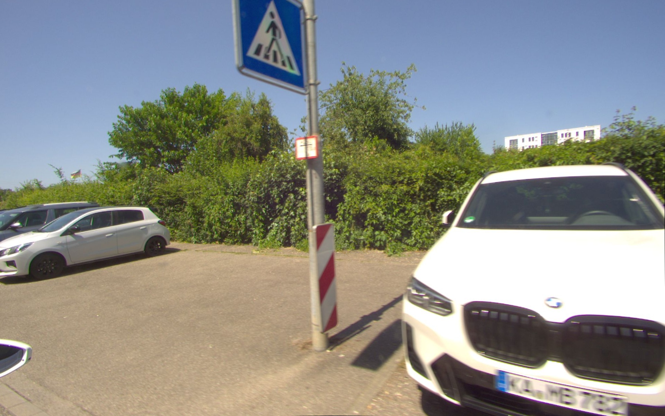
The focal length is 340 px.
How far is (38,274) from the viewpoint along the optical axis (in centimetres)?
758

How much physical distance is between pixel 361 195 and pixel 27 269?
7.71 m

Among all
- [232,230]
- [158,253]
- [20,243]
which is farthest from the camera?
[232,230]

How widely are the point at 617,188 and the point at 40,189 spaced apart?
2755 cm

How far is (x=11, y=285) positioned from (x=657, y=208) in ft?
34.3

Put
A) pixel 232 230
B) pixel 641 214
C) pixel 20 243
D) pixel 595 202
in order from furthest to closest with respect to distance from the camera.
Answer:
pixel 232 230
pixel 20 243
pixel 595 202
pixel 641 214

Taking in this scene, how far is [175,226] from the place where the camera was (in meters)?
12.8

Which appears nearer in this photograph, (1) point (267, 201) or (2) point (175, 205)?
(1) point (267, 201)

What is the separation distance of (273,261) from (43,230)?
580 centimetres

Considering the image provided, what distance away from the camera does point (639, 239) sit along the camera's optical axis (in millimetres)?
2269

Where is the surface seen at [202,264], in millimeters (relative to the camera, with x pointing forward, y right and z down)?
(8005, -3061, 1127)

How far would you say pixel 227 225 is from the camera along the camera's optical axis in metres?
11.0

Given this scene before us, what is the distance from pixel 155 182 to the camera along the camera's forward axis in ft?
43.3

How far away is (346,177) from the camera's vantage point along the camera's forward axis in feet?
29.9

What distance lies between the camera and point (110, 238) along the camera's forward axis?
875cm

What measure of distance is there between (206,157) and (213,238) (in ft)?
26.8

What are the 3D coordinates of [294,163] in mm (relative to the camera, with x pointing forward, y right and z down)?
(9571, -1076, -1370)

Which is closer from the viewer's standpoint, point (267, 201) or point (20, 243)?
point (20, 243)

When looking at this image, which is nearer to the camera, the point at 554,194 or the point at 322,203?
the point at 554,194

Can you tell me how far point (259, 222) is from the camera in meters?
10.3

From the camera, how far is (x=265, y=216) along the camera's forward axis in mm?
10406

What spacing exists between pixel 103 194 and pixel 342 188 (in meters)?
12.6

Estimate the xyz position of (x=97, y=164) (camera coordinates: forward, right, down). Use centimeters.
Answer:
(1698, -1173, -238)
